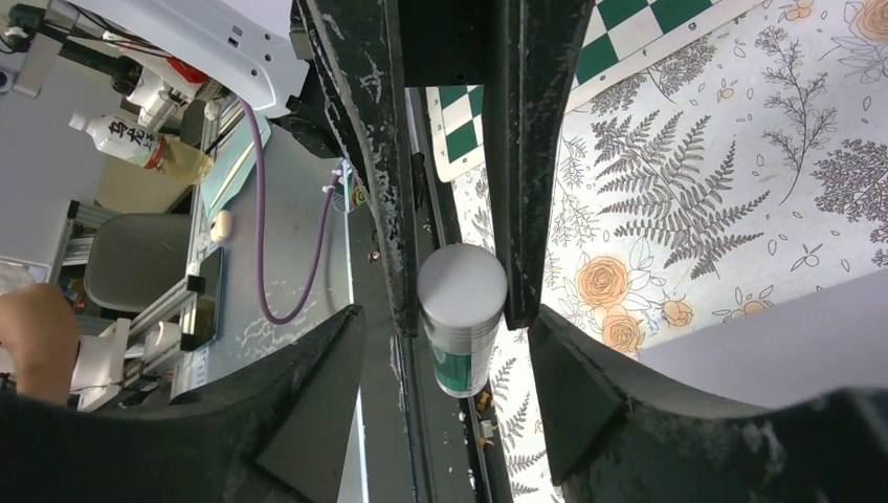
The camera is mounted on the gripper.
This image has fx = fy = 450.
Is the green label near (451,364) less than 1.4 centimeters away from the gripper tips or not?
no
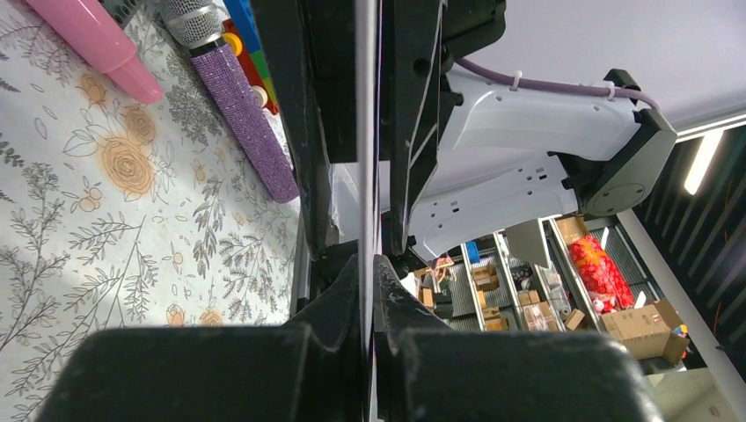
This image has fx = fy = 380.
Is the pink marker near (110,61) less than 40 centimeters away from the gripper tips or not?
yes
